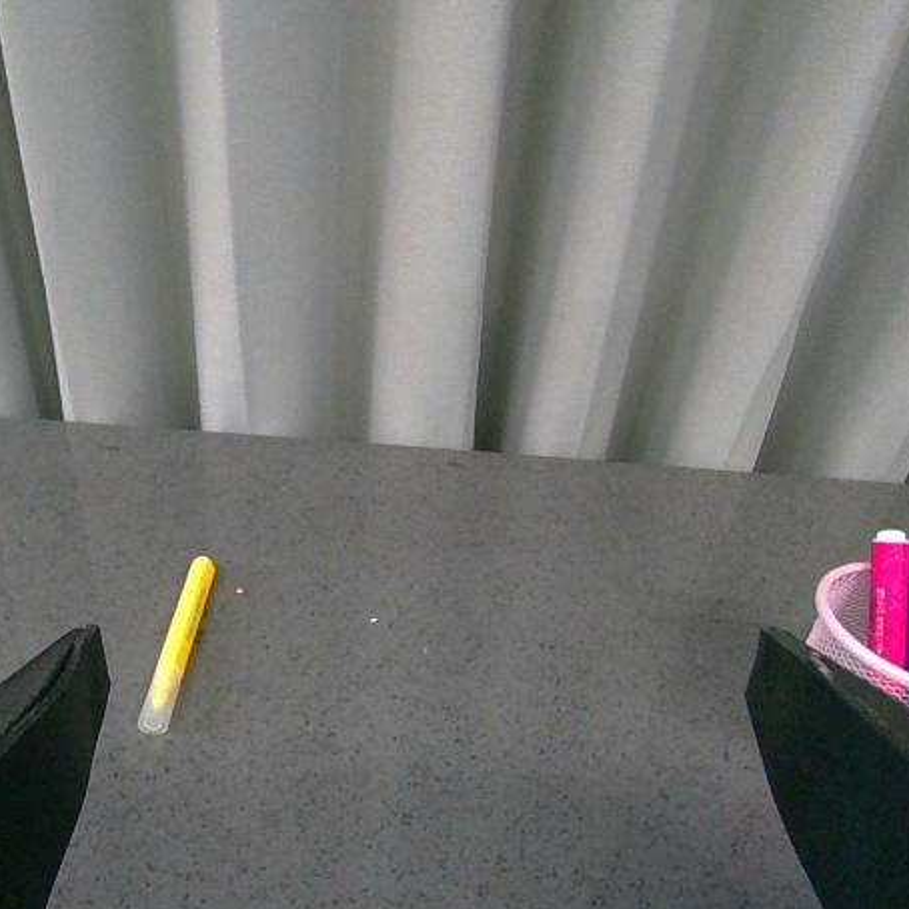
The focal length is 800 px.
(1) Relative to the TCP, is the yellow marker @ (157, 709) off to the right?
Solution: no
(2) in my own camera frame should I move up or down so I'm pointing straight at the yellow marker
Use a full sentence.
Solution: As shown by the wrist cam, the gripper reaches the yellow marker in aim by moving down.
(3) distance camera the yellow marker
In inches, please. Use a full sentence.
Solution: The camera is separated from the yellow marker by 16.1 inches.
